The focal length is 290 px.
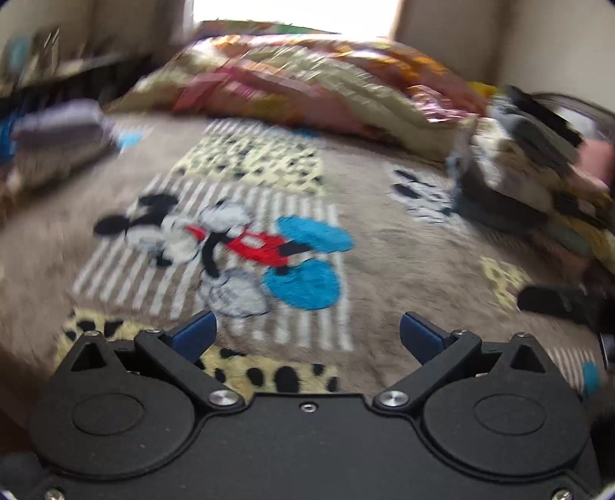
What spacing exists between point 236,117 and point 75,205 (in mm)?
586

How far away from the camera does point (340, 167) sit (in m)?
0.622

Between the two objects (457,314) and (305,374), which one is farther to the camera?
(457,314)

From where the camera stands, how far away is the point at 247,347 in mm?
259

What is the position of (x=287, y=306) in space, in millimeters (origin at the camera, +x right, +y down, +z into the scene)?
(-22, 63, 305)

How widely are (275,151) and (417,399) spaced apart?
2.066ft

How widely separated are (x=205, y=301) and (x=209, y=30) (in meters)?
1.777

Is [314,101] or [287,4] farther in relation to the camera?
[287,4]

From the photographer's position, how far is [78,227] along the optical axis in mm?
322

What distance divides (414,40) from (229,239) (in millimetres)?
1808

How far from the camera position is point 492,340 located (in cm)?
30.8

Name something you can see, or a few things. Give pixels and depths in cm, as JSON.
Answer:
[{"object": "rumpled floral quilt", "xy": [308, 85], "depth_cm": 78.1}, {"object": "beige cartoon-mouse blanket", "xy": [369, 246], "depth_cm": 41.6}]

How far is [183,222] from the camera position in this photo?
1.235ft

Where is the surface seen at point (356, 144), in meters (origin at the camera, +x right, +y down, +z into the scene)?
(0.142, -0.303, 0.785)

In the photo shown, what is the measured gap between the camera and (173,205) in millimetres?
404

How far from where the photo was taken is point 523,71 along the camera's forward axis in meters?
1.106

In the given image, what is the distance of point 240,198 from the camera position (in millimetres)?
450

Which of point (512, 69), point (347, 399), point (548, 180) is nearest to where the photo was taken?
point (347, 399)
